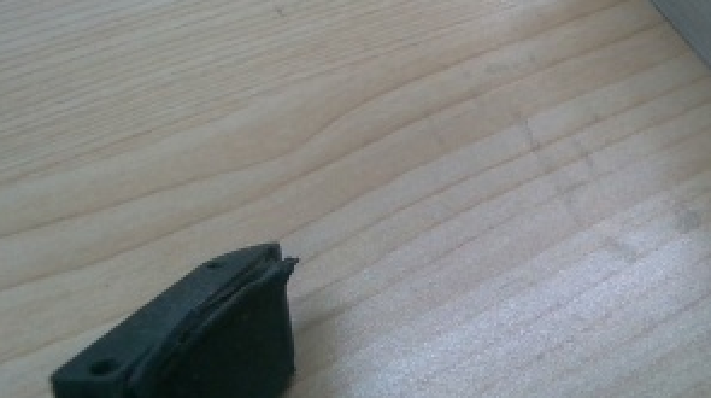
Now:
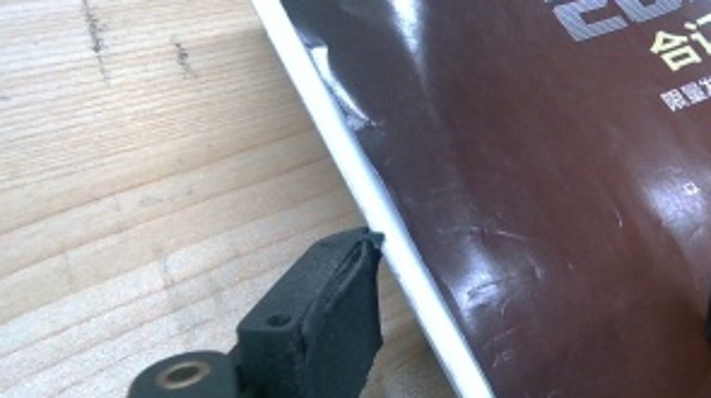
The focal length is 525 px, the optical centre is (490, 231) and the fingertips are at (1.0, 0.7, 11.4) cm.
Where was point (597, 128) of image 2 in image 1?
out of view
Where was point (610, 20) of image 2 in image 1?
out of view
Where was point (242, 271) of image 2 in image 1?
[606, 134]
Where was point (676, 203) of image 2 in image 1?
out of view
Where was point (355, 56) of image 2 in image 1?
out of view
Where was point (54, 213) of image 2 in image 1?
[410, 80]
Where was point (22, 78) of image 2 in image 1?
out of view
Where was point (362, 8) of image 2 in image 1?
out of view
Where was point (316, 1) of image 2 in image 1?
out of view
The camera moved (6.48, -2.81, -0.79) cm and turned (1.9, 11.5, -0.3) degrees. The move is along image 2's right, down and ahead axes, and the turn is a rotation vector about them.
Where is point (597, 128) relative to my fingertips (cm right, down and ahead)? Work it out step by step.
Match in image 1: out of view, so can't triangulate
Depth by eye ≈ 12.0 cm
Right of the camera = (x − centre x) × depth / focal length = (597 − 490) × 12.0 / 525 = 2.4 cm
Down from the camera = (y − centre y) × depth / focal length = (128 − 231) × 12.0 / 525 = -2.4 cm
From the fingertips = (right, down, depth) − fingertips = (2.4, -2.4, 12.0) − (1.0, 0.7, 11.4) = (1.4, -3.1, 0.6) cm
Between the fingers? no
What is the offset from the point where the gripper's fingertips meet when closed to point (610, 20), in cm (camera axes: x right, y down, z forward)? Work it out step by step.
Match in image 1: out of view, so can't triangulate
Depth by eye ≈ 14.2 cm
Right of the camera = (x − centre x) × depth / focal length = (610 − 490) × 14.2 / 525 = 3.2 cm
Down from the camera = (y − centre y) × depth / focal length = (20 − 231) × 14.2 / 525 = -5.7 cm
From the fingertips = (right, down, depth) − fingertips = (3.2, -5.7, 14.2) − (1.0, 0.7, 11.4) = (2.2, -6.4, 2.8) cm
Between the fingers? no
